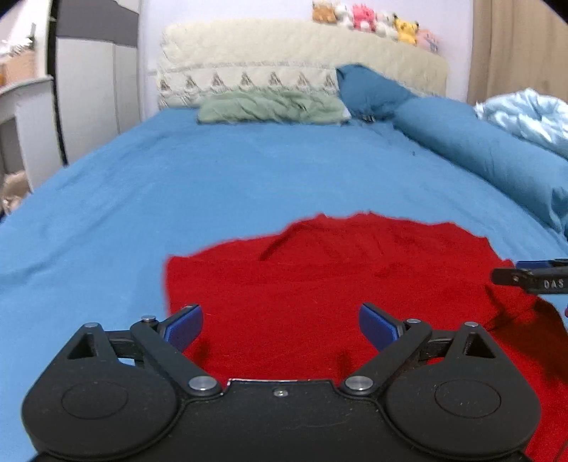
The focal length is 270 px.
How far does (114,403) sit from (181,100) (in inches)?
59.47

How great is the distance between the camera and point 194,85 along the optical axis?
116.3 cm

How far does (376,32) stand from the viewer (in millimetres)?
1107

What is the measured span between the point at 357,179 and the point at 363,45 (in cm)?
125.4

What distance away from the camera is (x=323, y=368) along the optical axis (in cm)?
17.0

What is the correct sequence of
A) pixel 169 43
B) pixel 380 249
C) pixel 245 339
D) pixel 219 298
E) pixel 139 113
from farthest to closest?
pixel 139 113
pixel 169 43
pixel 380 249
pixel 219 298
pixel 245 339

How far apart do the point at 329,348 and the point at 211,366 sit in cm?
8.8

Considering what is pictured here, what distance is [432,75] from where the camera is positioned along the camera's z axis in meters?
1.201

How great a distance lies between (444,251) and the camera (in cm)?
29.4

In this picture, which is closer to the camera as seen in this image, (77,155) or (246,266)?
(246,266)

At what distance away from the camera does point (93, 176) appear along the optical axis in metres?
0.439

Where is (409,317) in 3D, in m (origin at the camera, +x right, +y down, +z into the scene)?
(0.112, 0.063, 0.208)

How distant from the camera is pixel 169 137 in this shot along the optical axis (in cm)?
71.3

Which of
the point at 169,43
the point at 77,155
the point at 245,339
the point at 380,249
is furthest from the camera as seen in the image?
the point at 169,43

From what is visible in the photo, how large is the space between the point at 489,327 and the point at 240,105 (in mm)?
1069

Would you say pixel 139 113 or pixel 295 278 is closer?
pixel 295 278

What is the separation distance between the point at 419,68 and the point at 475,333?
5.803ft

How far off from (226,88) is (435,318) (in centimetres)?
141.2

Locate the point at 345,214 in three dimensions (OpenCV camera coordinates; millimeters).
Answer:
(88, -45, 360)

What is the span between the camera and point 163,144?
0.647 meters

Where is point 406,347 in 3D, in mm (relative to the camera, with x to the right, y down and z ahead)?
(42, 34, 76)

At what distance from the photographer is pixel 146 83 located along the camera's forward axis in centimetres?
117.7

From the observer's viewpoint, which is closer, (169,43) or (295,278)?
(295,278)
